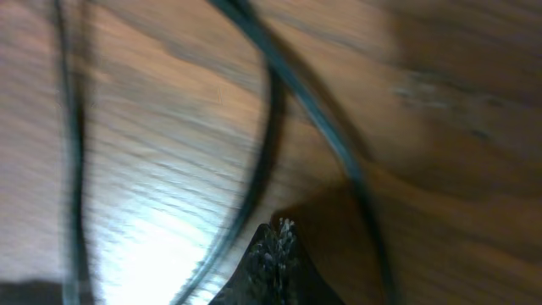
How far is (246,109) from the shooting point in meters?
0.103

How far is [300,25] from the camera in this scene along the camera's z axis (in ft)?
0.335

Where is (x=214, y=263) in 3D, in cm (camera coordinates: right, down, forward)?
(-2.0, 4.2, 10.3)

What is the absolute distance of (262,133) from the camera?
4.03 inches

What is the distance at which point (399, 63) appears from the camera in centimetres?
9.9

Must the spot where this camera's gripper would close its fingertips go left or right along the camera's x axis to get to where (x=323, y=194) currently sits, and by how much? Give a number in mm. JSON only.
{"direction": "right", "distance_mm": 20}

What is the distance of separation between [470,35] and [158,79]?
11.6cm

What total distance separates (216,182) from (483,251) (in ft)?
0.323

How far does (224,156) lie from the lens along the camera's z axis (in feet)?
0.339

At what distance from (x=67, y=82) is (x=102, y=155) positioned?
0.033 m

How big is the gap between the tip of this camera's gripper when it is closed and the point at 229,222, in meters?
0.019

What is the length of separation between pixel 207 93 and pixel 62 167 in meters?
0.066

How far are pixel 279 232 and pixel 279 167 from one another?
0.078 feet

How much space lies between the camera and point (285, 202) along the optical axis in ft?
0.332

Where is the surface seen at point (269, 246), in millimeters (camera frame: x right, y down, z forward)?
(0, 27, 77)

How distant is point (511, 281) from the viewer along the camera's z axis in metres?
0.095

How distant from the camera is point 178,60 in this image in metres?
0.105

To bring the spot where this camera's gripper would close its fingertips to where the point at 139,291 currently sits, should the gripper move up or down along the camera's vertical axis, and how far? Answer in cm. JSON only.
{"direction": "down", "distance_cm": 1.9}

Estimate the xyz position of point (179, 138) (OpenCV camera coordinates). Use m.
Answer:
(-0.034, -0.005, 0.105)

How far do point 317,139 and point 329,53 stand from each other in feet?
0.105

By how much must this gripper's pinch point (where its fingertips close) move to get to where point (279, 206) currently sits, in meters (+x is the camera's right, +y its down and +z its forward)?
(0.004, -0.015, 0.007)

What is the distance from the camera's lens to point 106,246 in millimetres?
106
